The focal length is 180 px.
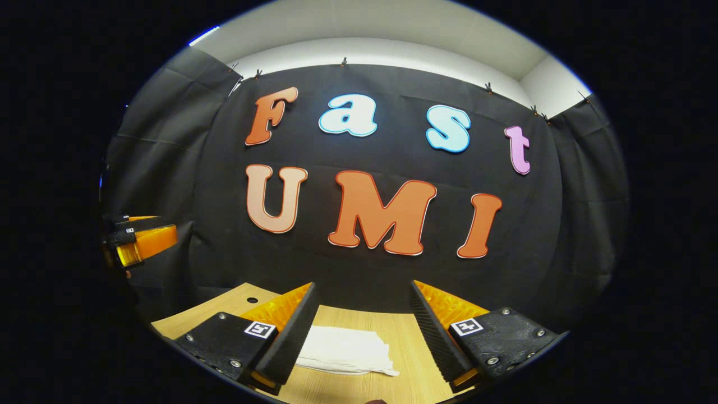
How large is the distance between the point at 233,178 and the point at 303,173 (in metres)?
0.377

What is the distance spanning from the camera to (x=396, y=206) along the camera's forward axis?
2.030ft

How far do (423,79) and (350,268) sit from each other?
3.212ft

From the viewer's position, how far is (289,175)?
25.38 inches

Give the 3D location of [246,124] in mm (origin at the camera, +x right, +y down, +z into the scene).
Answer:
(-554, -450, 662)

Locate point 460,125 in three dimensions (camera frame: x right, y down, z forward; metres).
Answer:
(0.408, -0.374, 0.581)

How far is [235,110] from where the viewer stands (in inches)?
25.58

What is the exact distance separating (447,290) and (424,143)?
0.705 metres

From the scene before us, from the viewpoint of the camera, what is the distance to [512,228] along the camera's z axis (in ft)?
1.955

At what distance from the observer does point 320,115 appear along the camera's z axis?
0.635m

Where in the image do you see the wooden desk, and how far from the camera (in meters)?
(400, 331), 0.546 meters

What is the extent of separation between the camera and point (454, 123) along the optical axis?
58.5 cm

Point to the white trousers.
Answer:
(345, 350)

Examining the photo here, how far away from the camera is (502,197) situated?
1.929 feet

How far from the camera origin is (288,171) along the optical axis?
64.4 centimetres

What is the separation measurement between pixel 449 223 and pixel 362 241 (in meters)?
0.334
